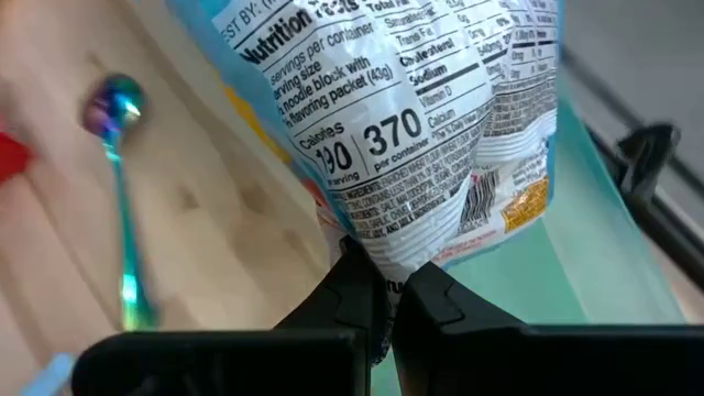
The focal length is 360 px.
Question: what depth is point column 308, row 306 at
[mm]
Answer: 67 millimetres.

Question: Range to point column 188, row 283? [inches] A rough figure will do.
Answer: 10 inches, roughly.

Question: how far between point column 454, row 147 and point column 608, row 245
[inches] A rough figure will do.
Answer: The distance is about 11 inches.

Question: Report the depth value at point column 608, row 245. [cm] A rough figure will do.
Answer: Roughly 28 centimetres from the viewpoint.

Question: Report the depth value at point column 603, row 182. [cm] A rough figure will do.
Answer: The depth is 29 centimetres.

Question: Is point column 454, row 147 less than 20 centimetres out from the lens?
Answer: yes

